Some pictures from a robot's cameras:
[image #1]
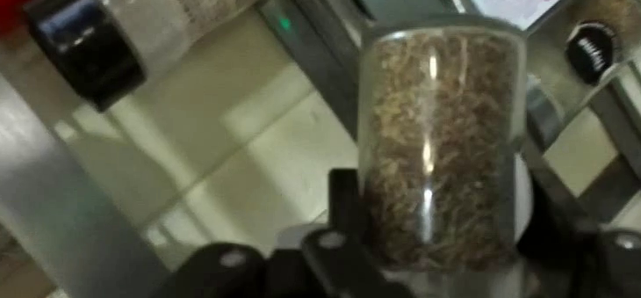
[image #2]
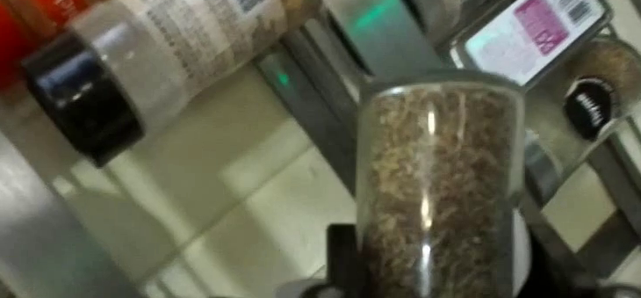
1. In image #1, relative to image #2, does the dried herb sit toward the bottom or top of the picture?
Top.
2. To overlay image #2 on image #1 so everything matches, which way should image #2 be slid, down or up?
Up.
